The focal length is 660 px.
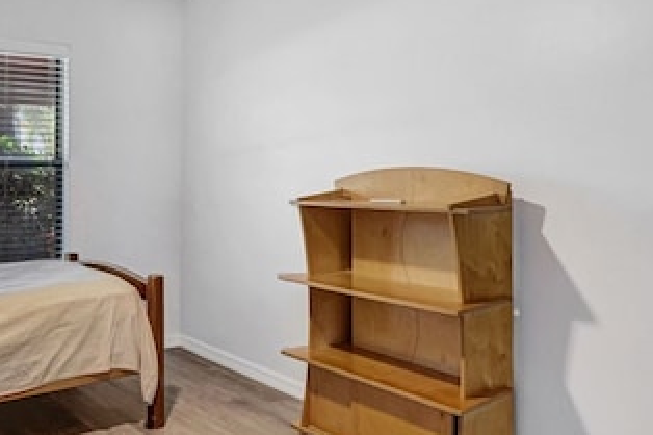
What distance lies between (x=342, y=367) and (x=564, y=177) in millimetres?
1137

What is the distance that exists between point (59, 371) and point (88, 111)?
1.91 metres

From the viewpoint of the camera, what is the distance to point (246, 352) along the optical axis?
13.4 feet

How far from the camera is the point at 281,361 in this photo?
385cm

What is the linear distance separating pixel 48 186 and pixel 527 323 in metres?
2.82

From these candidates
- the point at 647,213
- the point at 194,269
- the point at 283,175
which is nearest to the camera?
the point at 647,213

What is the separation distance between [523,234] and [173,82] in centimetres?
269

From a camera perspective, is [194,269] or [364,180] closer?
[364,180]

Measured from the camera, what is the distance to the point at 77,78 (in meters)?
4.01

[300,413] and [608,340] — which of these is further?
[300,413]

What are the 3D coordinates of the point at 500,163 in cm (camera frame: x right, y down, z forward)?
(67, -22, 283)

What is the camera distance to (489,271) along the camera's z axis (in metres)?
2.71

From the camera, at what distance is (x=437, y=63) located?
301 centimetres

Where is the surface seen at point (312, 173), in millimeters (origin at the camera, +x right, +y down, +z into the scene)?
(-87, -237, 3594)

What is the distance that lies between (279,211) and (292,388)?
976mm

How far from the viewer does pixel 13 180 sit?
378cm

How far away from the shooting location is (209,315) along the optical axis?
436 centimetres

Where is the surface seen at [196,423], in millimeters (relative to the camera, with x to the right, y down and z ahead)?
(-650, 1009, 3287)

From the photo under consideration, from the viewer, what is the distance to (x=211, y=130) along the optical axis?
4293 mm

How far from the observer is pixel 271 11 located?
12.5 feet

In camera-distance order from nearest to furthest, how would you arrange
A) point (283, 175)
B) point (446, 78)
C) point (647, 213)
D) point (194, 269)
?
1. point (647, 213)
2. point (446, 78)
3. point (283, 175)
4. point (194, 269)

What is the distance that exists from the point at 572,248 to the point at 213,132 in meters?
2.38
